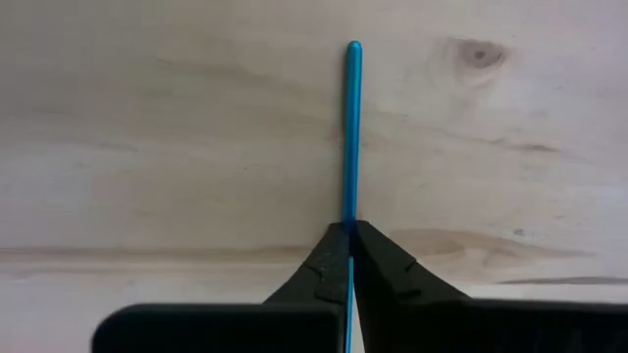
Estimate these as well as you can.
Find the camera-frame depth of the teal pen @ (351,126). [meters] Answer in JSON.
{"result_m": 0.101}
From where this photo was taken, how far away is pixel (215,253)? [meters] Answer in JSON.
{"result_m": 0.107}
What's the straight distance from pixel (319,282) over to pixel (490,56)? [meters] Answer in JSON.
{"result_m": 0.090}
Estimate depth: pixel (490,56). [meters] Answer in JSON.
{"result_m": 0.102}
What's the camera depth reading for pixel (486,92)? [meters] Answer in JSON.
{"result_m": 0.105}
